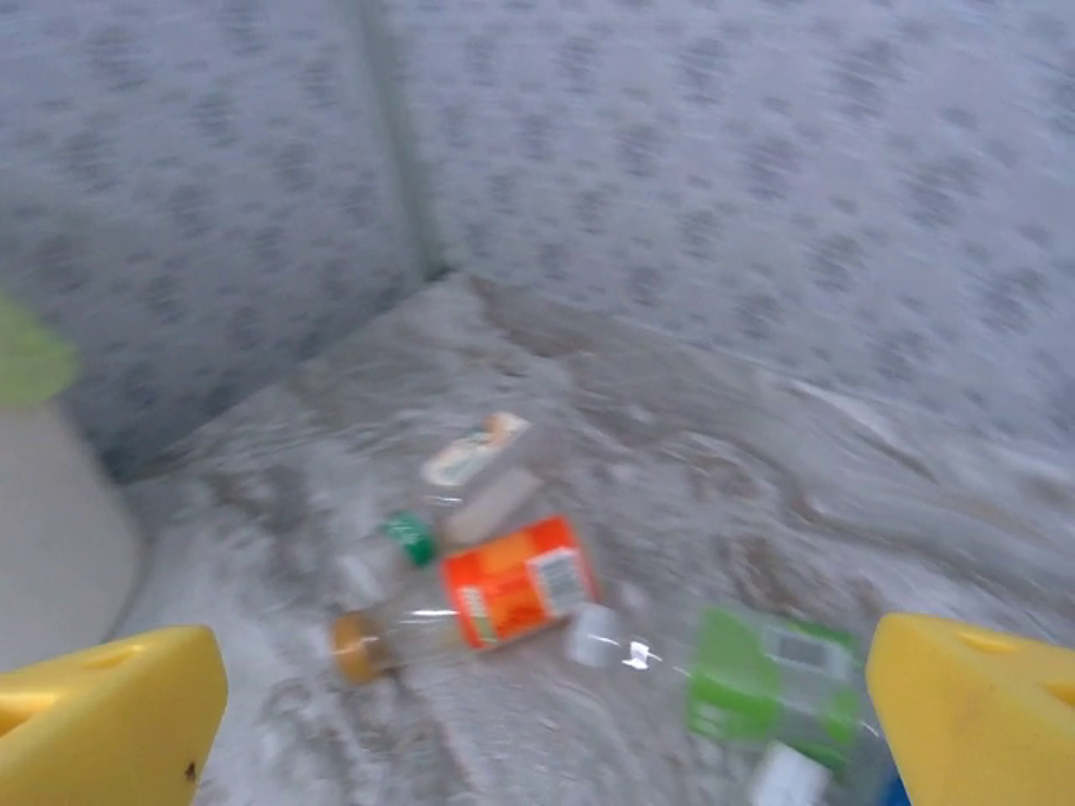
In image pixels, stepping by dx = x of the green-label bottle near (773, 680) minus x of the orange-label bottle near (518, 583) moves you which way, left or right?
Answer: right
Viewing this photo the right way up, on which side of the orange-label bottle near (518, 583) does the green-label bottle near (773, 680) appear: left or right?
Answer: right
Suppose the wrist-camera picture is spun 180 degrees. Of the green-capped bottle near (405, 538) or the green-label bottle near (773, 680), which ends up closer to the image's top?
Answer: the green-label bottle
